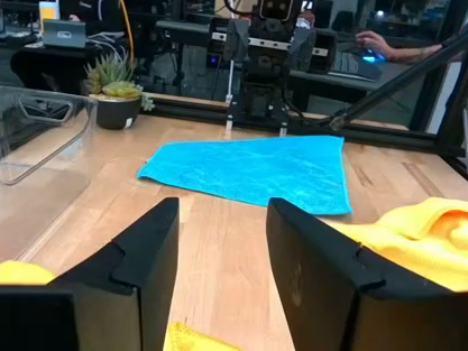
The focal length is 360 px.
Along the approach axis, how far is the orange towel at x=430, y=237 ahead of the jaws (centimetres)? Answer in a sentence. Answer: The along-axis distance from the fingertips to the orange towel at x=430, y=237 works out to 22.1cm.
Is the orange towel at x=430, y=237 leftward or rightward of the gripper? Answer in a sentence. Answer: To reach the orange towel at x=430, y=237, the hand has to go right.
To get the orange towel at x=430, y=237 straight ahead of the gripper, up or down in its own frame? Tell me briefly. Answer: Move the gripper down.
